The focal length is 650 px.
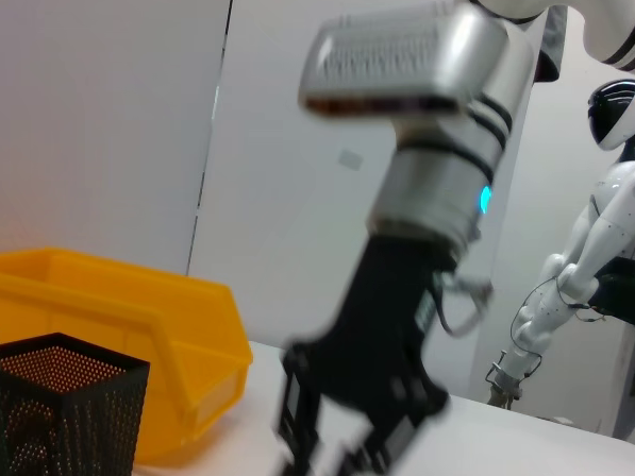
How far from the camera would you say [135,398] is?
369 millimetres

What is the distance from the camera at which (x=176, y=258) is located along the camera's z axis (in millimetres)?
864

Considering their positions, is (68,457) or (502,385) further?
(502,385)

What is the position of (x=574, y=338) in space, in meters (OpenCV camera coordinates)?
(0.863, 0.338, 2.200)

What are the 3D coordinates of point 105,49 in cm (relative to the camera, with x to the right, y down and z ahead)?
(-20.7, -18.5, 63.8)

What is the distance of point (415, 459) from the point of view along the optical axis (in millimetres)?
584

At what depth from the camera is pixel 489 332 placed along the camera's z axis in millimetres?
2504

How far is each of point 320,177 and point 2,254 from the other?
0.419 metres

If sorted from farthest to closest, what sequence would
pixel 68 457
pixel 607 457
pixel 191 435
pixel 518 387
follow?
pixel 518 387
pixel 607 457
pixel 191 435
pixel 68 457

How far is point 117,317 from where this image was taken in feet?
1.510

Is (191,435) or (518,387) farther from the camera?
(518,387)

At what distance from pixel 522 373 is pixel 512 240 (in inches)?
26.70

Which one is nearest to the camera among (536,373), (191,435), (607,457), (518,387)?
(191,435)

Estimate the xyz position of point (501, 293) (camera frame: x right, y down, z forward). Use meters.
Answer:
(0.702, 0.214, 2.491)

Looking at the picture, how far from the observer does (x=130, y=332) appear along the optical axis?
0.460m

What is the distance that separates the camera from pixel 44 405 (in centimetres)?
31.5

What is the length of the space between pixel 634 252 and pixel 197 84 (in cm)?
149.9

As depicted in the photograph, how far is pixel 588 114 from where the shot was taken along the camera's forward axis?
1954 millimetres

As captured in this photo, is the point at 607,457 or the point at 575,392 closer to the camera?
the point at 607,457

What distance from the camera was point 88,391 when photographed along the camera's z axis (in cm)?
32.8

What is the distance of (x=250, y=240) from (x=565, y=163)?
1.857 metres

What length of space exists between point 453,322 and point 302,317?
0.198m

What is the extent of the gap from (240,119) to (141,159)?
17.7cm
